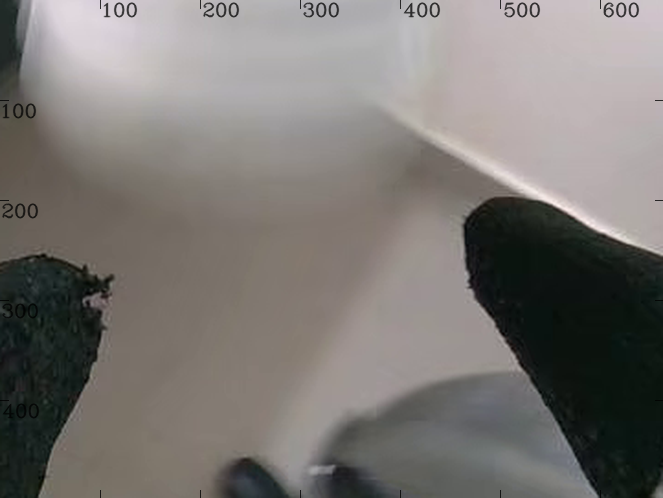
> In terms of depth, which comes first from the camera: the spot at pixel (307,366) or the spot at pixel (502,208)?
The spot at pixel (502,208)
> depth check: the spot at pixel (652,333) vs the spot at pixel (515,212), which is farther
The spot at pixel (515,212)
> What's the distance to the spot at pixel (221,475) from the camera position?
33.0 inches
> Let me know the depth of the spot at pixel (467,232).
4.3 inches
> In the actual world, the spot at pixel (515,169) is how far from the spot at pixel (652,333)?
40.4 inches
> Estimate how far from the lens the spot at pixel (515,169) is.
42.0 inches
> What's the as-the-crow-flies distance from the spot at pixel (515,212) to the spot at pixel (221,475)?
31.3 inches
